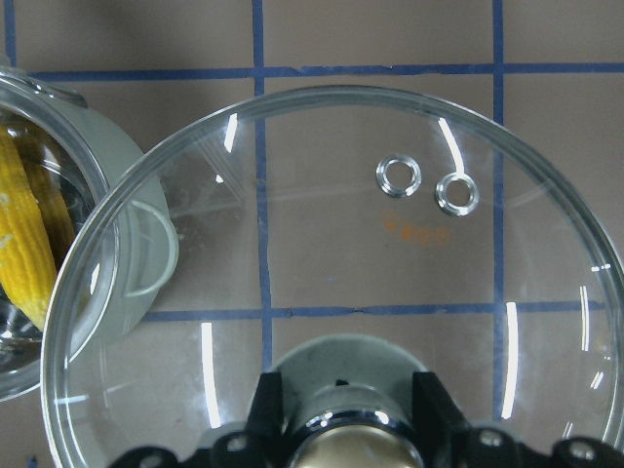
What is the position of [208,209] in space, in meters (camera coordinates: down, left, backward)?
(-0.019, 0.095, -0.391)

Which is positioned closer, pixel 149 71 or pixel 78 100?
pixel 78 100

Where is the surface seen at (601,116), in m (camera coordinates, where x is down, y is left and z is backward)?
(-0.115, -0.284, -0.450)

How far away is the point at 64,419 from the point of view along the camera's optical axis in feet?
0.630

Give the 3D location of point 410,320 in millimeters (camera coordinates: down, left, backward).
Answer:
(91, -95, -460)

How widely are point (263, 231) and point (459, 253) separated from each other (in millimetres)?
199

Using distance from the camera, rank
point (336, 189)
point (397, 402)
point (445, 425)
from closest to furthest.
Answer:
point (445, 425)
point (397, 402)
point (336, 189)

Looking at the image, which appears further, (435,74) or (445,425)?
(435,74)

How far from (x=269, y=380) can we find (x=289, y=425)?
1.5 cm

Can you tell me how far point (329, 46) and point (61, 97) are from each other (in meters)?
0.242

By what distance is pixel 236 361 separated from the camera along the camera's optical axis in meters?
0.457

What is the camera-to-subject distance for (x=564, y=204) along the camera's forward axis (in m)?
0.188

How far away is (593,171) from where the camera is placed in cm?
45.4

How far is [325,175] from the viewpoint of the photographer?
0.432 metres

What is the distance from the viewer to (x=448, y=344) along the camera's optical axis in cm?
46.2

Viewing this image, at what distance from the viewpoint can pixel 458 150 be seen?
0.662 ft

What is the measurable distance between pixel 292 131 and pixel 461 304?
243 millimetres

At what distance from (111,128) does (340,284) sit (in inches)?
10.09

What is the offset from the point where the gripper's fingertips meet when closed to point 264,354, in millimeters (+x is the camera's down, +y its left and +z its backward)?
(66, 65, -300)

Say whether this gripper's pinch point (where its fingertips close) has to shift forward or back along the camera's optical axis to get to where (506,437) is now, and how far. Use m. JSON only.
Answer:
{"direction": "back", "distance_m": 0.048}

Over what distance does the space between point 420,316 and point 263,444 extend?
14.45 inches

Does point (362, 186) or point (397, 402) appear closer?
point (397, 402)

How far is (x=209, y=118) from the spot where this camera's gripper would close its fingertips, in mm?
124

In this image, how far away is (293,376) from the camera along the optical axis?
15.5cm

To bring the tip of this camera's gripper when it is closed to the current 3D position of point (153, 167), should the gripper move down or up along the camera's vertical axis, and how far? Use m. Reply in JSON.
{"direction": "up", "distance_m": 0.087}

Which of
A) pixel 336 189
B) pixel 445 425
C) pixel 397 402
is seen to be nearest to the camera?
pixel 445 425

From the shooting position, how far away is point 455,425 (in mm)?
119
